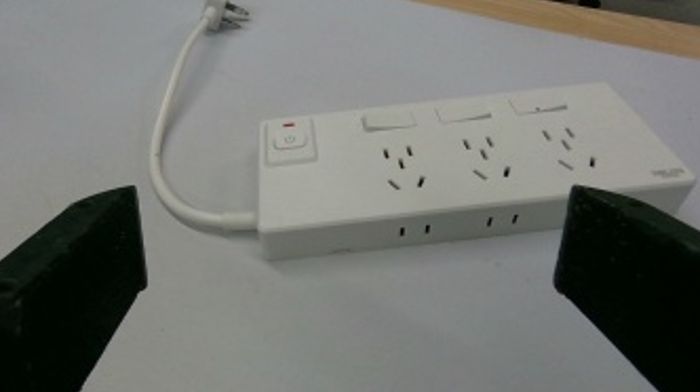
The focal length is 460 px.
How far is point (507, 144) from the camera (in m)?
0.247
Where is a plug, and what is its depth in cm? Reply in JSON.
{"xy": [220, 7], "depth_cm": 39.5}
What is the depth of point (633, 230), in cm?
7.7
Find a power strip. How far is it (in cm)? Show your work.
Position in the image: (473, 167)
Edge pixels: (260, 191), (662, 145)
Apparent size = √((662 - 260)² + (191 - 145)²) = 405 px
Physical size ≈ 21.1 cm
Depth = focal length × physical size / apparent size = 460 × 21.1 / 405 = 24.0 cm
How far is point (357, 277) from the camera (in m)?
0.225
